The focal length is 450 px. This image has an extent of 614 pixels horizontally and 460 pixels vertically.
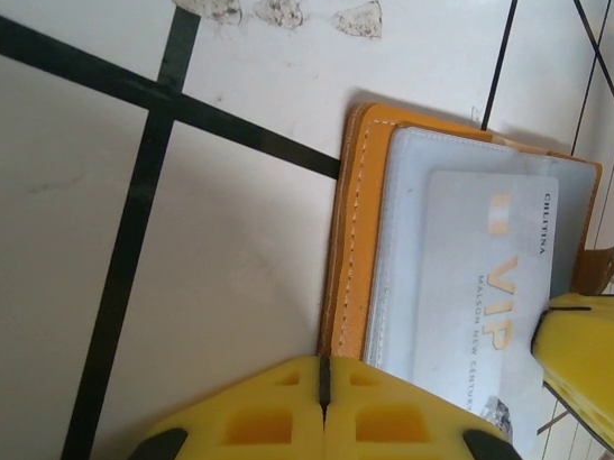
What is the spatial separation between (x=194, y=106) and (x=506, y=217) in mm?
94

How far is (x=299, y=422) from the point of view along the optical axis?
6.8cm

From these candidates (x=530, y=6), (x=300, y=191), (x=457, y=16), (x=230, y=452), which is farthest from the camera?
(x=530, y=6)

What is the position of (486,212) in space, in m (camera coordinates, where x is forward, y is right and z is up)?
(0.116, 0.048, 0.005)

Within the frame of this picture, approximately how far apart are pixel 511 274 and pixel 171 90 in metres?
0.107

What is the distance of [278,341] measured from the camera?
87 mm

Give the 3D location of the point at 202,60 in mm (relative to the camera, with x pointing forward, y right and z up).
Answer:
(64, -15, 25)

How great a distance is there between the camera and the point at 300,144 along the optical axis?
0.081 m

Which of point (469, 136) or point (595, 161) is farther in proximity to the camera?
point (595, 161)

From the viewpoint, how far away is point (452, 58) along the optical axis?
0.370 feet

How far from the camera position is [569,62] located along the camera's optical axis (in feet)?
0.588

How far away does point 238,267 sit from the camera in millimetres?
77

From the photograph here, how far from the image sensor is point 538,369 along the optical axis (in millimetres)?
149

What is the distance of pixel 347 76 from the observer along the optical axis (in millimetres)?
86

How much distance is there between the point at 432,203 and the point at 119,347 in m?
0.072

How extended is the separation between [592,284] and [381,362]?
13.9 cm

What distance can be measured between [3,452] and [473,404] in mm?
112

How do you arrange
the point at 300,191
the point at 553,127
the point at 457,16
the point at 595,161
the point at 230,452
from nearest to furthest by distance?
the point at 230,452 → the point at 300,191 → the point at 457,16 → the point at 553,127 → the point at 595,161

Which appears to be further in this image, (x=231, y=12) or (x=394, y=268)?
(x=394, y=268)

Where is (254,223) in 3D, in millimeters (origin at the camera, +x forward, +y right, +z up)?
(77, -9, 1)

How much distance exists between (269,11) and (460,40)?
0.065 meters

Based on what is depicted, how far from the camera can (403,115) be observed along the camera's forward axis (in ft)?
0.311

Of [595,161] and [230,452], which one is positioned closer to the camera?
[230,452]
